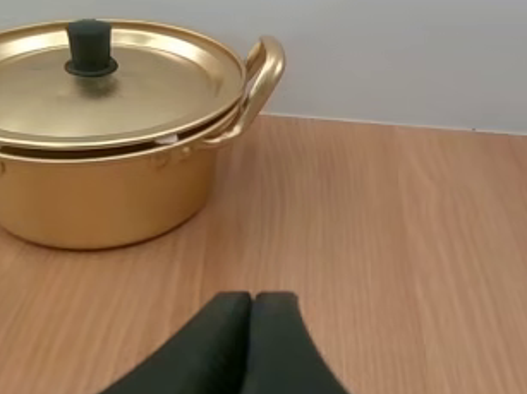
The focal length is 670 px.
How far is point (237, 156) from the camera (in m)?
0.45
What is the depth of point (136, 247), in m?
0.36
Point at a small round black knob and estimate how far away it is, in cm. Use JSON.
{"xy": [88, 36], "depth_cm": 34.8}
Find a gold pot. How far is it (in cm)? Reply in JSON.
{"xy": [88, 125], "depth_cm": 31.5}
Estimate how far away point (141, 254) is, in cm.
35.2
